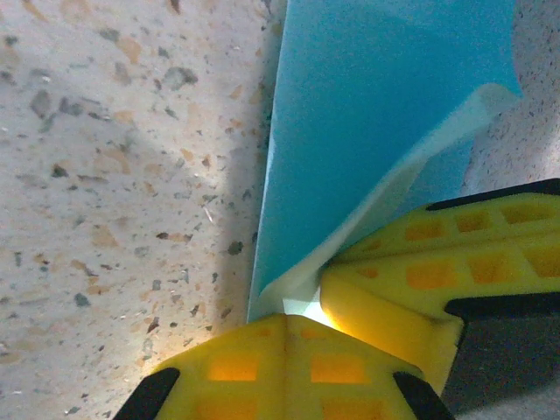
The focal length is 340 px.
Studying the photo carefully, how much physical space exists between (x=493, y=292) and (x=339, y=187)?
4.1 cm

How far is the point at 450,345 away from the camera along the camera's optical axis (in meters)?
0.064

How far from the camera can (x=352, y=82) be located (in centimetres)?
8.1

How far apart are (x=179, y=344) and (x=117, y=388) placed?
0.014m

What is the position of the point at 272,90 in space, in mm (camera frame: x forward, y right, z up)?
(70, -2, 24)

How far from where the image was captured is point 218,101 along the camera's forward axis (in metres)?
0.063

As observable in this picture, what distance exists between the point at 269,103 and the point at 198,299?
0.146 feet

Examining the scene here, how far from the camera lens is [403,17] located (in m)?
0.085

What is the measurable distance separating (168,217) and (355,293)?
0.046 m

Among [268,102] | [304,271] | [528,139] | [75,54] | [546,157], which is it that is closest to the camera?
[75,54]

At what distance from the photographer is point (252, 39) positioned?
64 mm

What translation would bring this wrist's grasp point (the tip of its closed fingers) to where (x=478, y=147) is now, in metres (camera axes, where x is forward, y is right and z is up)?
(0.041, 0.077, 0.059)

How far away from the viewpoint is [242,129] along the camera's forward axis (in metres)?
0.068

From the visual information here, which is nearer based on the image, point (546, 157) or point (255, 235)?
point (255, 235)

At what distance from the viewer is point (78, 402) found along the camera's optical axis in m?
0.064

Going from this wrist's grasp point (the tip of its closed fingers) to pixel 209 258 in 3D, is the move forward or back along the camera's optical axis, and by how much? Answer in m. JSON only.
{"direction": "back", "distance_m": 0.020}

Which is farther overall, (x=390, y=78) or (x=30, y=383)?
(x=390, y=78)

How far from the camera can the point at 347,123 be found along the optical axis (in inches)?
3.32

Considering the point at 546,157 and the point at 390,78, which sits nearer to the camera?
the point at 390,78

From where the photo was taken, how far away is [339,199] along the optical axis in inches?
3.56

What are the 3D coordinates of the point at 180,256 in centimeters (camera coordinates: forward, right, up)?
(6.8, -2.0, -0.9)

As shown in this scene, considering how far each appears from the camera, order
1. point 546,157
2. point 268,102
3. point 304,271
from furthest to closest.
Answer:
1. point 546,157
2. point 304,271
3. point 268,102

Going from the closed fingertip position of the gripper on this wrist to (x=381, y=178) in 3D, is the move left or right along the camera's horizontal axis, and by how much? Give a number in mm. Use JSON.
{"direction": "right", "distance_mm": 28}

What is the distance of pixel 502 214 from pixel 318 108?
5.4 cm

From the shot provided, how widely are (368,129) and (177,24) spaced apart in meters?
0.054

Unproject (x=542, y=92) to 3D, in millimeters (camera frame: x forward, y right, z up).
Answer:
(157, 122, 55)

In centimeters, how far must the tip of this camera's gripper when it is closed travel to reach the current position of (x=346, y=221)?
3.5
